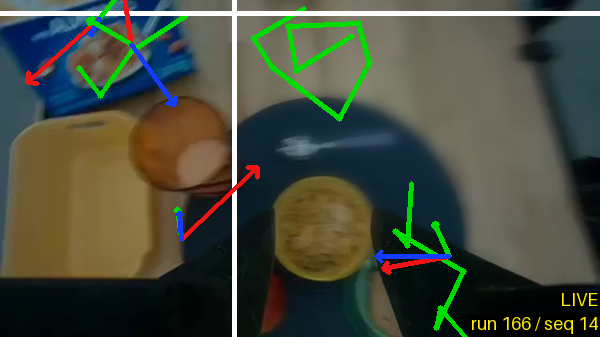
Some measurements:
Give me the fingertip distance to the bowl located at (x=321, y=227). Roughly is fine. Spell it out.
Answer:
twenty-five centimetres
